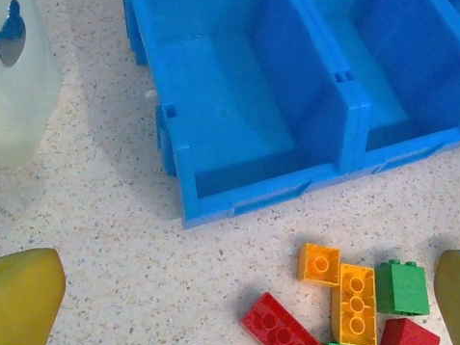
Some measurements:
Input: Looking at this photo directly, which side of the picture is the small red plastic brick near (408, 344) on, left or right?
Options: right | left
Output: right
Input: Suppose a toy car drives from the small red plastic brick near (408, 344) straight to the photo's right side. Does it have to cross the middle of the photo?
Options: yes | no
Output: no
